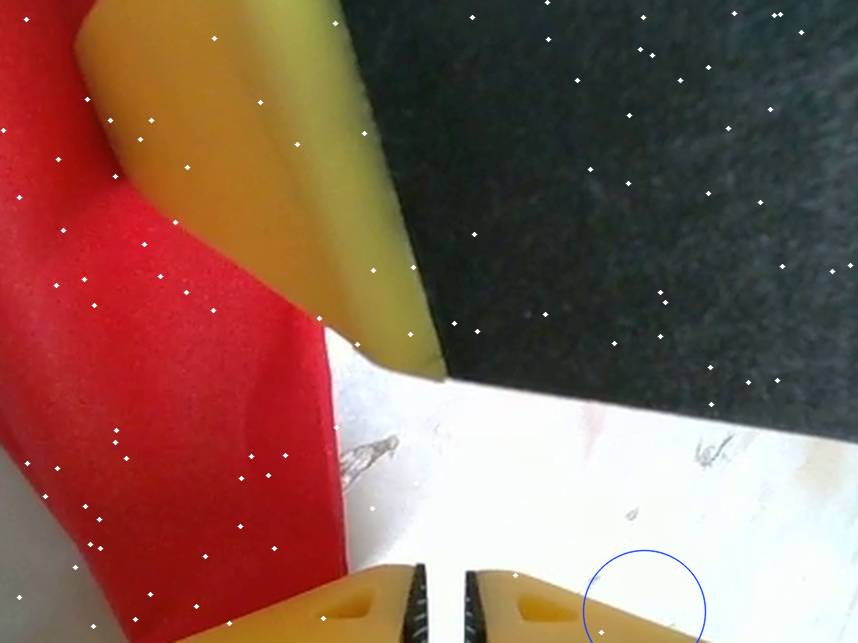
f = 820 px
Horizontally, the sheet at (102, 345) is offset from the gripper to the left.
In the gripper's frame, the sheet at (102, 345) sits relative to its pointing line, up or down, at 3.5 centimetres up.
